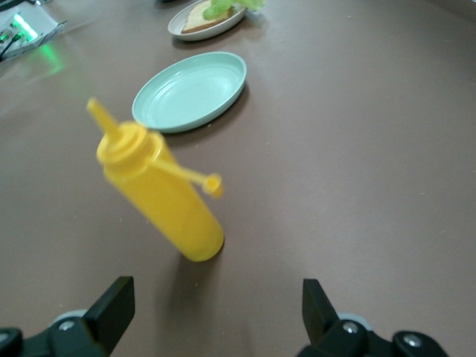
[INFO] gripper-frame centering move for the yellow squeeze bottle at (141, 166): left: 54 millimeters and up: 65 millimeters
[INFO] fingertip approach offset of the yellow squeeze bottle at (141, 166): 36 millimeters
